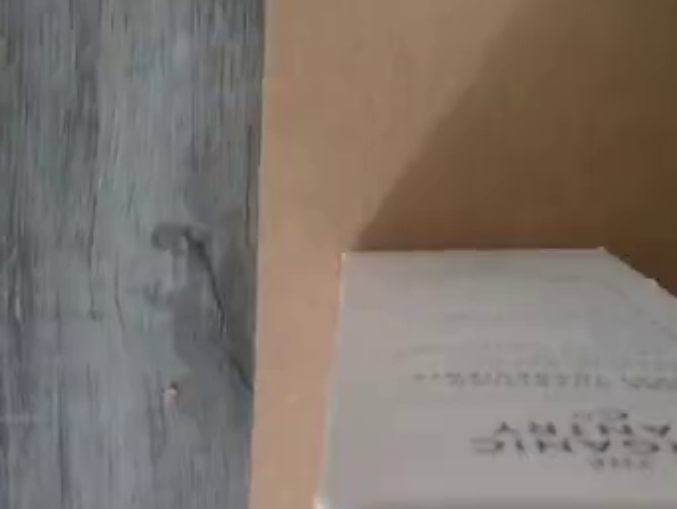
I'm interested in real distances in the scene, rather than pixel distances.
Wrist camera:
The segment joining the point at column 398, row 126 and the point at column 280, row 313 has a length of 2 inches.
From the lens, the point at column 513, row 128 is about 12 inches away.
The point at column 398, row 126 lies at roughly 12 inches from the camera.
The estimated distance from the point at column 66, row 337 to the point at column 668, row 98 is 8 inches.
The Euclidean distance from the point at column 316, row 287 to the point at column 306, row 378 measures 1 inch.
Relative to the camera, the point at column 280, row 313 sits at a depth of 12 inches.
The camera sees the point at column 316, row 287 at a depth of 12 inches.
